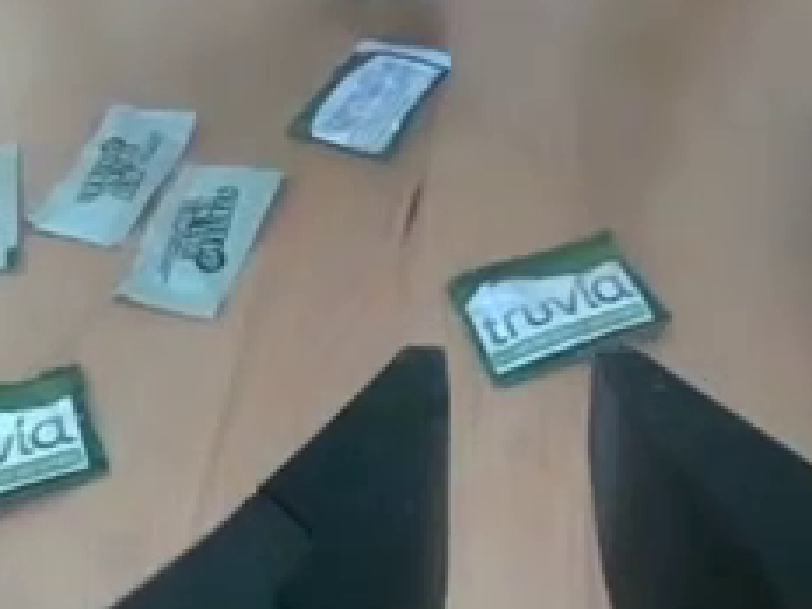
What's the physical length of the green packet at pixel <551, 302>?
Options: 2.9 inches | 1.9 inches | 6.7 inches | 4.4 inches
=> 1.9 inches
